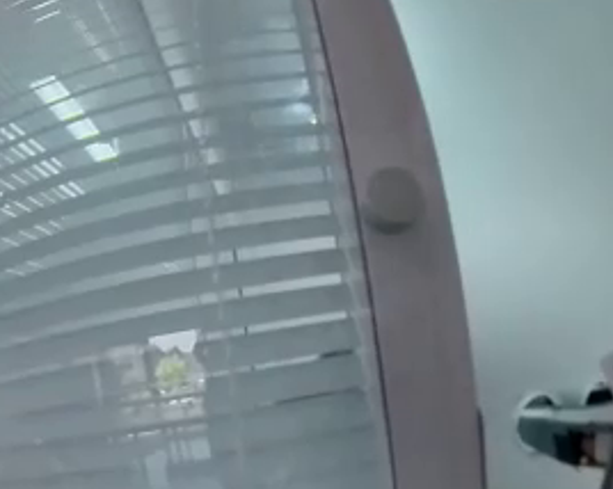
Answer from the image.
What distance separates the surface at x=550, y=231 from the camera?
A: 0.161m B: 0.490m C: 0.234m D: 0.338m
C

does the surface at x=584, y=241 sit closer to the lens than the surface at x=124, y=211 does
A: Yes B: No
B

Could you check which is nearer to the camera, the surface at x=387, y=78 or the surface at x=200, y=355?
A: the surface at x=387, y=78 B: the surface at x=200, y=355
B

Could you estimate how far the surface at x=394, y=266 is from the camera?
A: 0.098m B: 0.192m
B

What's the range from the camera to the surface at x=309, y=135?
A: 0.124m B: 0.215m
B

How far is it from the surface at x=550, y=231 over to the surface at x=309, y=135?
A: 0.095m B: 0.182m
B

distance from the surface at x=584, y=241 to the surface at x=124, y=211?
A: 0.319m B: 0.943m C: 0.549m D: 0.186m
A

